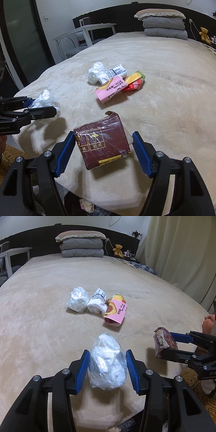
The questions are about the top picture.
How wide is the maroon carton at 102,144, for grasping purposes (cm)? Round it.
That'd be about 5 centimeters.

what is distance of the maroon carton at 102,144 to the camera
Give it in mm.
101 millimeters, roughly.

